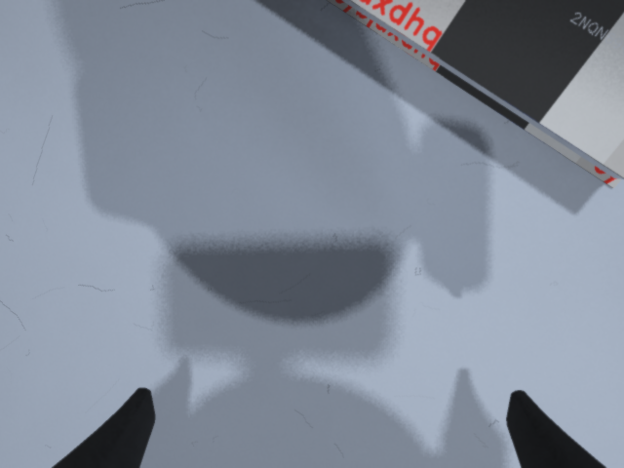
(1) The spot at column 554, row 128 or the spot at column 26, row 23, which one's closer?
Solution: The spot at column 554, row 128
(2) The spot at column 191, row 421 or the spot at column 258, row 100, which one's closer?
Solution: The spot at column 258, row 100
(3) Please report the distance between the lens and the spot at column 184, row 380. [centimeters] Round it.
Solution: Around 17 cm
